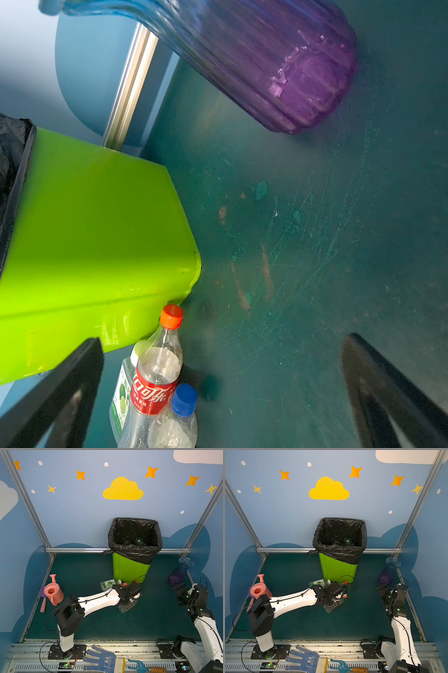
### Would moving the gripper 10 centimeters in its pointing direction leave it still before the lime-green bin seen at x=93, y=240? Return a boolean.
True

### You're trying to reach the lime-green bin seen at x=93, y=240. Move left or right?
Left

